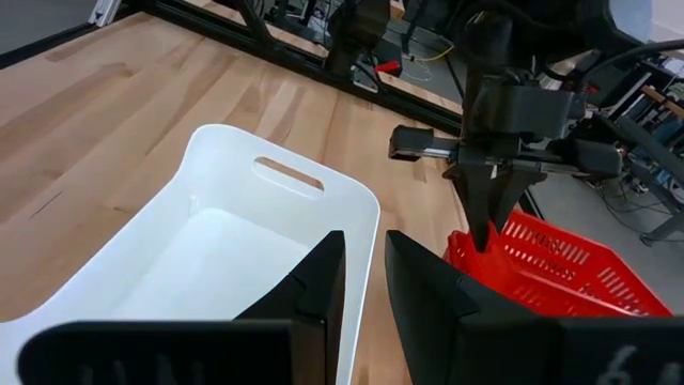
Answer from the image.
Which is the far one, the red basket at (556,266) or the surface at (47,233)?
the red basket at (556,266)
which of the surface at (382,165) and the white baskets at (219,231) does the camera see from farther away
the surface at (382,165)
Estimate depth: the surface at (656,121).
~3202 mm
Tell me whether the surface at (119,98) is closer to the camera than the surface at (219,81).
yep
